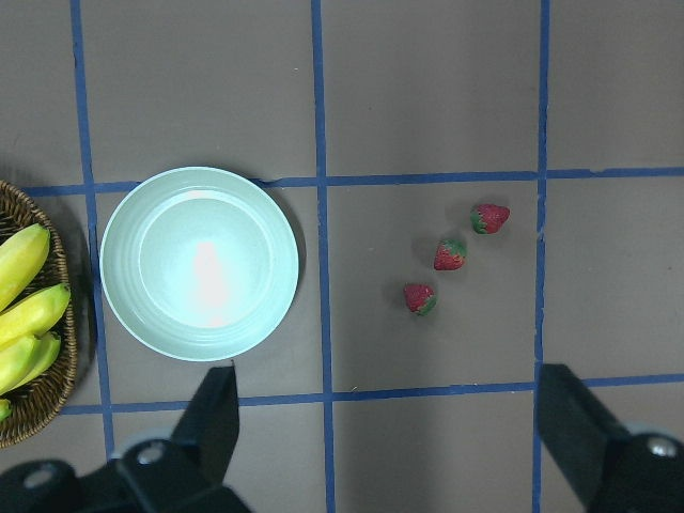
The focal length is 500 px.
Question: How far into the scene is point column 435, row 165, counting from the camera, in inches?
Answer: The depth is 20.9 in.

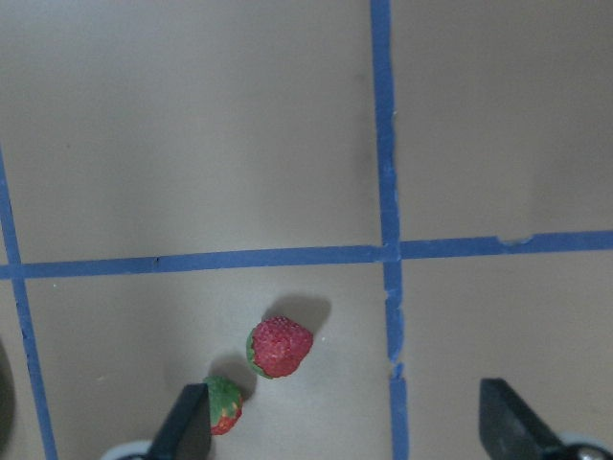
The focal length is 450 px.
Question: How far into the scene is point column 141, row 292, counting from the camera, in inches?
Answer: The depth is 10.6 in.

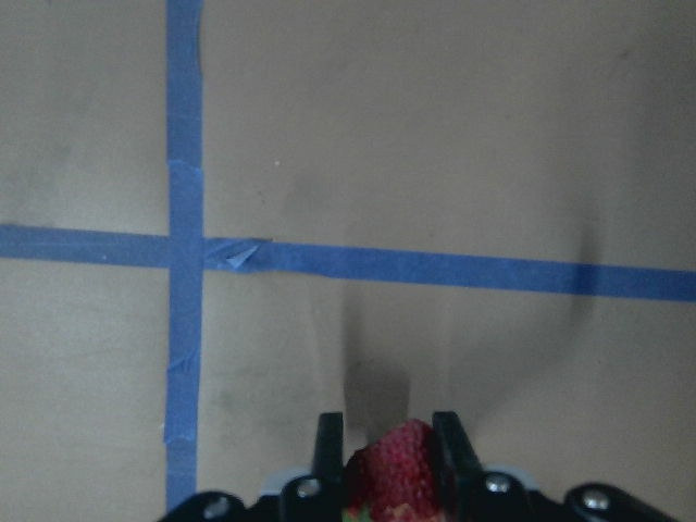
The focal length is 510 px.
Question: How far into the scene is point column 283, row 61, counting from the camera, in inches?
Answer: The depth is 5.5 in.

